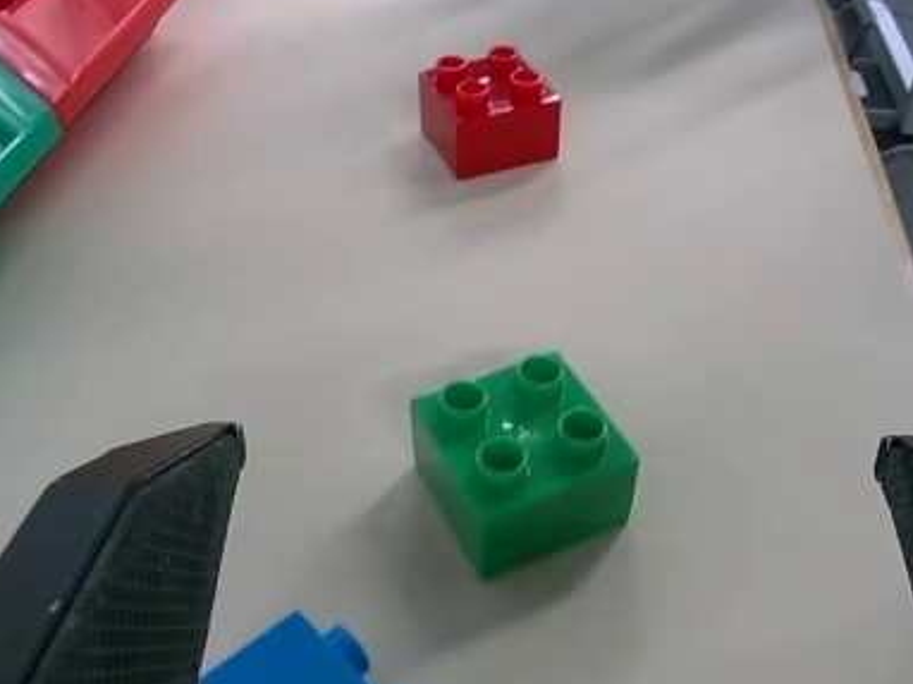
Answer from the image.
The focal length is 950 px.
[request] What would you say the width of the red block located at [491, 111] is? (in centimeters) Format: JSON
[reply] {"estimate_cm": 4.0}
